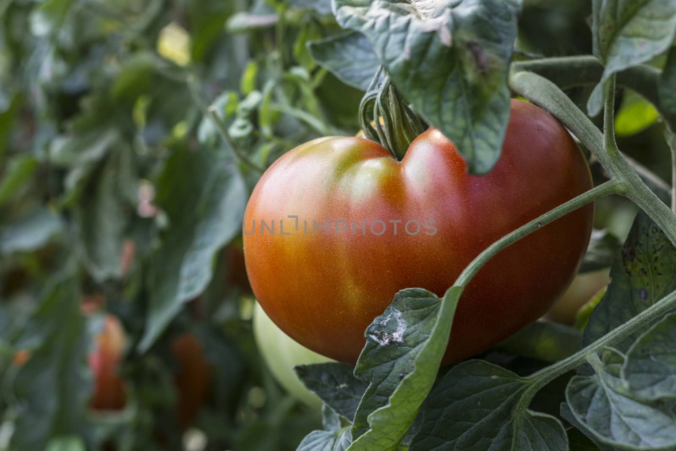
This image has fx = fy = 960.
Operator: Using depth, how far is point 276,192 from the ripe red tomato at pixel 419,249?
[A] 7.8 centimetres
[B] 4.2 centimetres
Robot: B
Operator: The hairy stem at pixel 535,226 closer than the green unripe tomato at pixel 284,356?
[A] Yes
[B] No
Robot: A
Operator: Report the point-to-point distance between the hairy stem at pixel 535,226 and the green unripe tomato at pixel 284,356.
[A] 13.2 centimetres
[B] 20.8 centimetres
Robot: A
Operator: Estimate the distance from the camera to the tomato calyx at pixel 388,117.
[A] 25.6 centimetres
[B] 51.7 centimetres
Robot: A
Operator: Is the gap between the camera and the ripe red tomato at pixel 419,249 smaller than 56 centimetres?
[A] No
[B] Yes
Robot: B
